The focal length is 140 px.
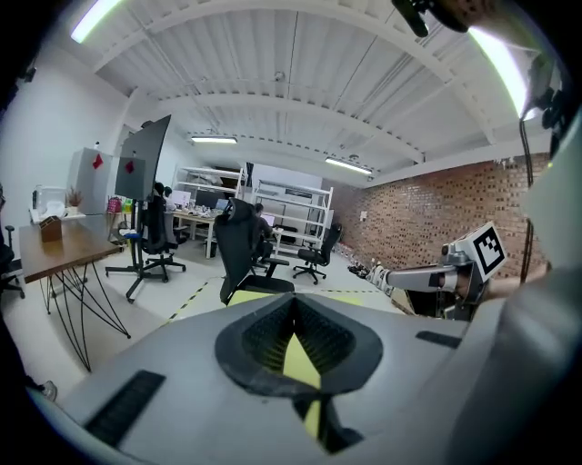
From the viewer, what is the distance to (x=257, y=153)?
3469mm

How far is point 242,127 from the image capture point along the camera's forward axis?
104.88 inches

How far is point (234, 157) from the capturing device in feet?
11.546

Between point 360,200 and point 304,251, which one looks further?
point 360,200

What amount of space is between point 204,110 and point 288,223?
3.938m

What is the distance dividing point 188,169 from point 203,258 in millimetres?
2493

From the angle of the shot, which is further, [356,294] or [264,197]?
[264,197]

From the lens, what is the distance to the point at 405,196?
96.82 inches

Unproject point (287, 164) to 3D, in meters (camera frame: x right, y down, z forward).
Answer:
(-0.124, -1.727, 3.659)

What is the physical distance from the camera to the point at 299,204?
3.626m

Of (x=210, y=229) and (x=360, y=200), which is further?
(x=360, y=200)

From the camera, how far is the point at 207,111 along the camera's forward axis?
6.576 feet

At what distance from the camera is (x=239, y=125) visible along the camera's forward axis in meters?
2.605

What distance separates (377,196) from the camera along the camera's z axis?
11.185ft

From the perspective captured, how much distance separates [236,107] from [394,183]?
380.1cm

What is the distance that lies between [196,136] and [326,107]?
9.183 feet

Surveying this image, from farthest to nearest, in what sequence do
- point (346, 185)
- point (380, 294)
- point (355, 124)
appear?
point (346, 185), point (380, 294), point (355, 124)

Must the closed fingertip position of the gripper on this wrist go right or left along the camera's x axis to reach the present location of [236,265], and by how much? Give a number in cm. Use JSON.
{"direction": "left", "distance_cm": 39.7}

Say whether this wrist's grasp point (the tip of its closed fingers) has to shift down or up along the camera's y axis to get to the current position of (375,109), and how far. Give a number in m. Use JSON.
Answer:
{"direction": "up", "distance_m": 1.782}

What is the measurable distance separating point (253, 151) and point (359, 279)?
4195mm

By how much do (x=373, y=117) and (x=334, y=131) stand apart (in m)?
0.826

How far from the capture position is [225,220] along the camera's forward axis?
0.812m

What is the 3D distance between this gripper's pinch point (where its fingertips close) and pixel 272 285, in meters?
1.166

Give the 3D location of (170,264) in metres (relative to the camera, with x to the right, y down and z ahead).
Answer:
(-1.730, 0.551, 1.536)

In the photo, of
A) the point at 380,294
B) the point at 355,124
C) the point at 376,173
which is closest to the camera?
the point at 355,124

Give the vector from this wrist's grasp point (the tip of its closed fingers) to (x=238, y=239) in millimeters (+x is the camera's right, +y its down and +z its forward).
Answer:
(-404, 44, 864)

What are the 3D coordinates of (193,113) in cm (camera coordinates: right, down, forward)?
(-207.8, -238.4, 200.1)
